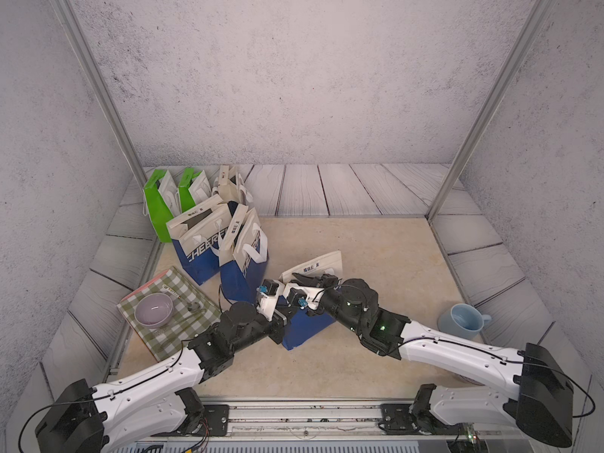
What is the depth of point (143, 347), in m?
0.87
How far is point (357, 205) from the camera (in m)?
1.23
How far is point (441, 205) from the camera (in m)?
1.20
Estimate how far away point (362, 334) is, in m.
0.57
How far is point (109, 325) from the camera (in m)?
0.90
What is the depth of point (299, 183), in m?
1.15
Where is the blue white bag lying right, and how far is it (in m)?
(243, 254), 0.840 m
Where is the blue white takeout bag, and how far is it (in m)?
(197, 235), 0.873 m
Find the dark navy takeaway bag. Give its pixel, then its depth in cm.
(230, 187), 99.7 cm
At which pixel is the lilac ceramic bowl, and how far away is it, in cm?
(155, 309), 92.9 cm
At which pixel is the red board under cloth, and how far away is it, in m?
(152, 281), 1.025 m
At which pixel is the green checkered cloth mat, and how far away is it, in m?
(172, 309), 0.889 m
